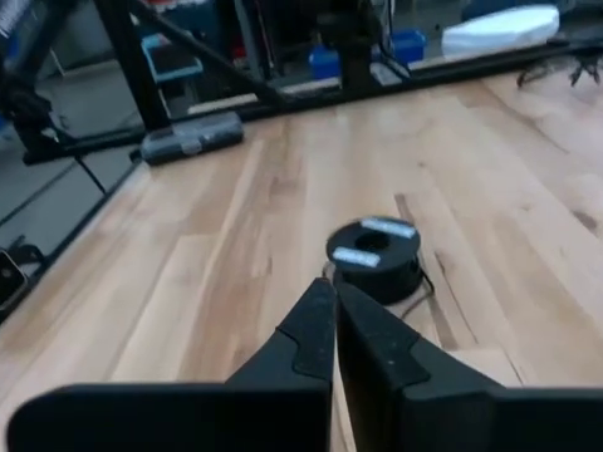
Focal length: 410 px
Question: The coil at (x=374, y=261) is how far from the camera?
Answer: 267 mm

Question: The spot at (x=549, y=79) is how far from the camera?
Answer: 582 mm

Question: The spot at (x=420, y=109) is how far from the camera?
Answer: 583 mm

